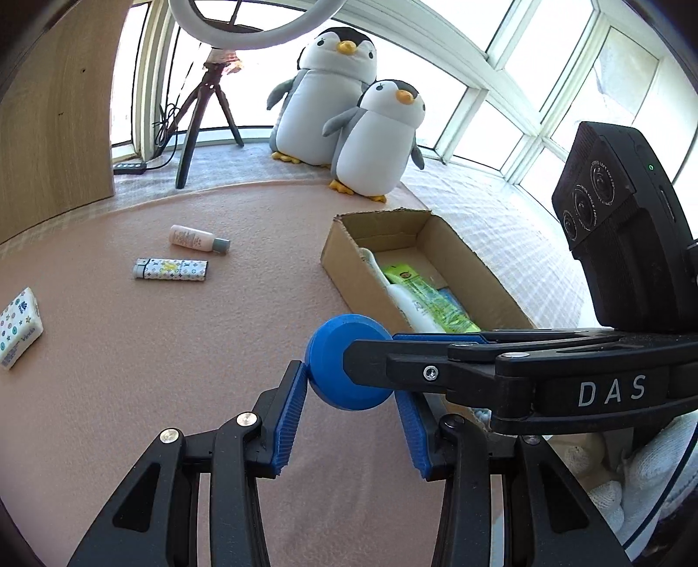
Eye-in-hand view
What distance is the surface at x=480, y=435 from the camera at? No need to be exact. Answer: around 68mm
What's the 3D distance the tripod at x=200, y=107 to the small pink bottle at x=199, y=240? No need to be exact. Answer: around 225mm
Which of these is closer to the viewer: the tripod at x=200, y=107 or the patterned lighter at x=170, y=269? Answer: the patterned lighter
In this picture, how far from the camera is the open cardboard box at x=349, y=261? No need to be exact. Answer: around 255mm
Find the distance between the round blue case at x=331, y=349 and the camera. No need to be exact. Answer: around 124mm
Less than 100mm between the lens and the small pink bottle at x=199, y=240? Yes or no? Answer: no
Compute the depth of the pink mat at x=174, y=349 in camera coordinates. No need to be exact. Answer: around 188mm
